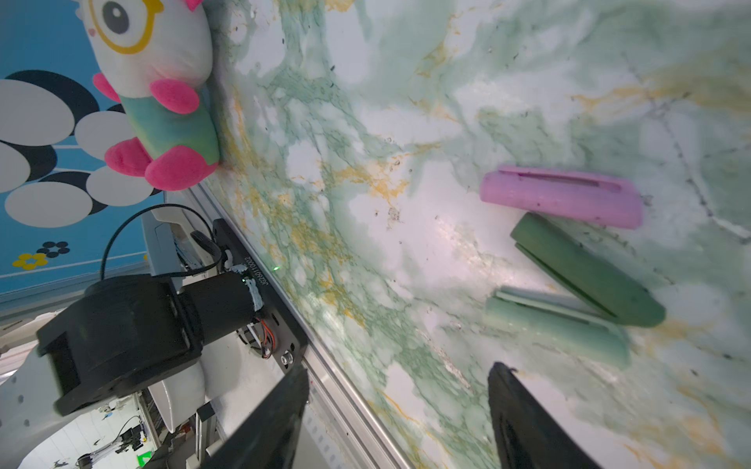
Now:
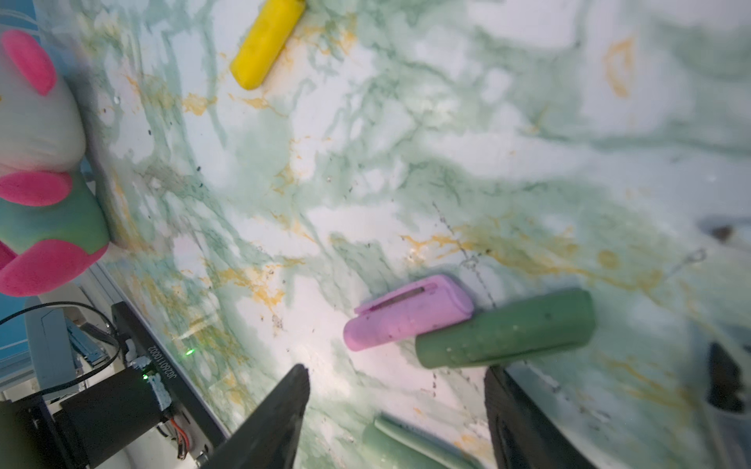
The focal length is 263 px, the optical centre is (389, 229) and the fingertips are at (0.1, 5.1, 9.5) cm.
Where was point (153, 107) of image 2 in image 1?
[291, 14]
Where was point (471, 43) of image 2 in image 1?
out of view
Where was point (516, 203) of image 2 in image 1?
[740, 32]
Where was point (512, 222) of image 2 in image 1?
[729, 55]
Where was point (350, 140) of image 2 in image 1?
[526, 2]
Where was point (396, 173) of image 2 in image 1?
[580, 27]
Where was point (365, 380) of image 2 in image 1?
[489, 261]
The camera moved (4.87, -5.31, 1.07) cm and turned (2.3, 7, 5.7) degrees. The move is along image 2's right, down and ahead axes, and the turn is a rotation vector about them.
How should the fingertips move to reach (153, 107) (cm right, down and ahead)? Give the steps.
Same point in image 1: (291, 14)
Lens distortion: small
With the camera's turn undone = (291, 14) rotated by (-2.3, -7, -5.7) degrees = (235, 32)
Parallax in x = 235 - 153 = 82 px
Pixels from centre = 235 - 389 = -154 px
Depth = (focal length * move right - pixels from centre * move ahead) / parallax = (263 * 4.87 - (-154) * 1.07) / 82 = (1280.81 - (-164.78)) / 82 = 1445.59 / 82 = 17.6 cm
Right of the camera ≈ -16.0 cm
Down from the camera ≈ -7.7 cm
Offset = (right, down, depth) - fingertips = (-16.0, -7.7, 17.6) - (0.1, 5.1, 9.5) = (-16.1, -12.8, 8.1) cm
Between the fingers? no
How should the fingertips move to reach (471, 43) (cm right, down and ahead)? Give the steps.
Same point in image 1: out of view, so can't triangulate
Depth ≈ 7.7 cm
Right of the camera ≈ 2.4 cm
Down from the camera ≈ -5.1 cm
Offset = (right, down, depth) - fingertips = (2.4, -5.1, 7.7) - (0.1, 5.1, 9.5) = (2.3, -10.2, -1.8) cm
Between the fingers? no
